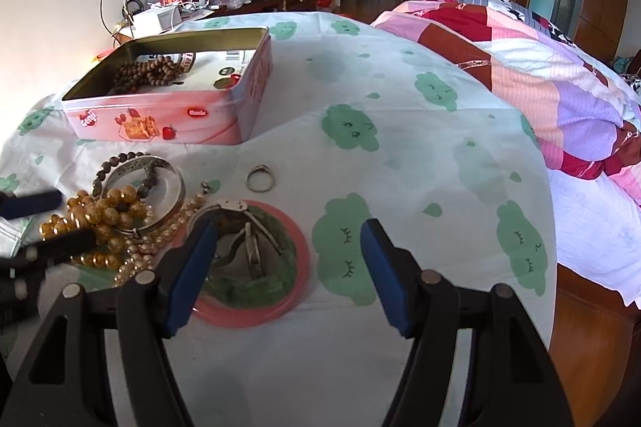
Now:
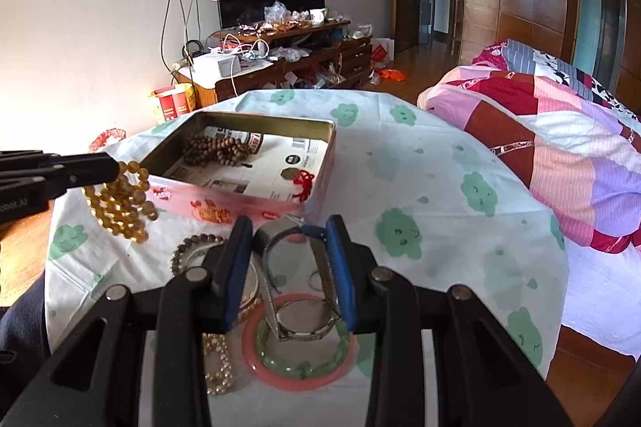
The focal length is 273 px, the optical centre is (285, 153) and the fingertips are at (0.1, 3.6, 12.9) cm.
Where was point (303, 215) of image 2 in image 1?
[231, 104]
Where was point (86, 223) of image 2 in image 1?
[18, 170]
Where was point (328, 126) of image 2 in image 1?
[261, 32]
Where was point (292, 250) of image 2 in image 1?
[226, 153]
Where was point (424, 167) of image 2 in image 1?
[371, 68]
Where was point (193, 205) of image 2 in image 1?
[118, 122]
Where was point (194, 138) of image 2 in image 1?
[124, 65]
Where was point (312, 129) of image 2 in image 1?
[246, 40]
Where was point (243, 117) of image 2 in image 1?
[173, 37]
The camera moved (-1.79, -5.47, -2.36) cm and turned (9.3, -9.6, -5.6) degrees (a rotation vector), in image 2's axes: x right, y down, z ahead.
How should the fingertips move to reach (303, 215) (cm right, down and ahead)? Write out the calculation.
Same point in image 1: (231, 104)
Lens distortion: small
Corrected for the turn = (231, 104) rotated by (-9.3, 9.6, 5.6) degrees = (281, 147)
Parallax in y = 147 - 215 = -68 px
Pixels from centre = 147 - 153 = -6 px
Depth = (focal length * move down - pixels from centre * move ahead) / parallax = (273 * (-5.47) - (-6) * (-2.36)) / (-68) = (-1493.31 - 14.16) / (-68) = -1507.47 / (-68) = 22.2 cm
Right of the camera = (x - centre x) * depth / focal length = (303 - 285) * 22.2 / 273 = 1.5 cm
Down from the camera = (y - centre y) * depth / focal length = (215 - 153) * 22.2 / 273 = 5.0 cm
From the fingertips = (right, down, depth) - fingertips = (1.5, 5.0, 22.2) - (0.1, 3.6, 12.9) = (1.4, 1.4, 9.3) cm
If I closed now, would that point be between the fingertips? no
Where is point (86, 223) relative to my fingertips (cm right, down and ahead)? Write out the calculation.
Same point in image 1: (18, 170)
Lens distortion: too large to triangulate
Depth by eye ~ 24.0 cm
Right of the camera ~ -22.5 cm
Down from the camera ~ 7.9 cm
From the fingertips = (right, down, depth) - fingertips = (-22.5, 7.9, 24.0) - (0.1, 3.6, 12.9) = (-22.6, 4.3, 11.1) cm
If I closed now, would that point be between the fingertips? no
